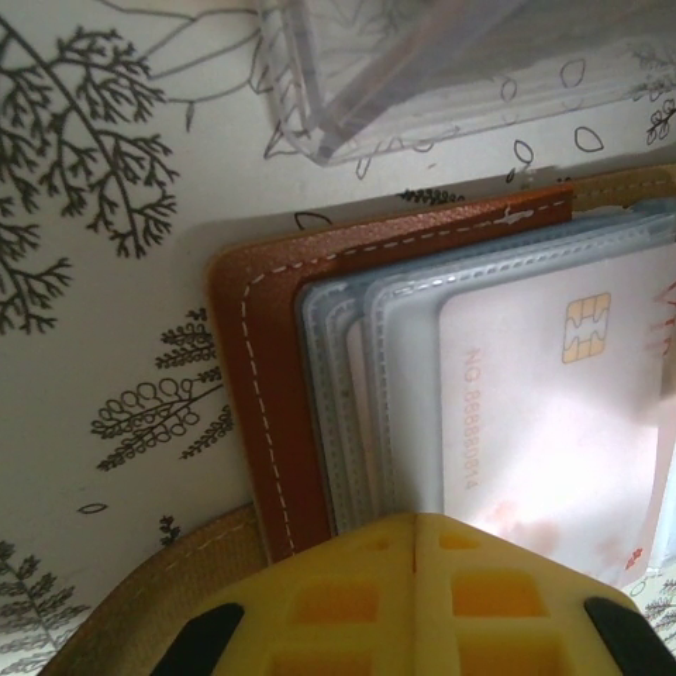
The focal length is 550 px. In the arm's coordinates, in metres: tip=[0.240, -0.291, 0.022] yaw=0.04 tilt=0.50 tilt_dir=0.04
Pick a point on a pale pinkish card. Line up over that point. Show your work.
Pale pinkish card: pixel (552, 451)
Going straight down, the gripper lands at: (386, 505)
Offset right in the picture ~ 0.025 m
Offset up in the picture ~ 0.011 m
Picture right, in the arm's axes = (cos(yaw), sin(yaw)) = (cos(0.04), sin(0.04)) = (0.999, 0.040)
Picture up, in the arm's axes = (-sin(yaw), cos(yaw)) = (-0.040, 0.999)
Move = offset right * picture right + offset up * picture up = 0.025 * (0.999, 0.040) + 0.011 * (-0.040, 0.999) = (0.025, 0.012) m
Target = tip + move = (0.240, -0.291) + (0.025, 0.012) = (0.265, -0.279) m
Distance to move = sqrt(0.025**2 + 0.012**2) = 0.028 m
Lined up before the move (within 0.02 m)? 0.028 >= 0.02, so no
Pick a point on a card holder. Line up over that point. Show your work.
Card holder: pixel (264, 380)
Going straight down, the gripper lands at: (386, 505)
Offset right in the picture ~ -0.020 m
Offset up in the picture ~ 0.034 m
Picture right, in the arm's axes = (cos(yaw), sin(yaw)) = (cos(0.04), sin(0.04)) = (0.999, 0.040)
Picture up, in the arm's axes = (-sin(yaw), cos(yaw)) = (-0.040, 0.999)
Move = offset right * picture right + offset up * picture up = -0.020 * (0.999, 0.040) + 0.034 * (-0.040, 0.999) = (-0.021, 0.033) m
Target = tip + move = (0.240, -0.291) + (-0.021, 0.033) = (0.219, -0.258) m
Distance to move = sqrt((-0.021)**2 + 0.033**2) = 0.039 m
Lined up before the move (within 0.02 m)? 0.039 >= 0.02, so no
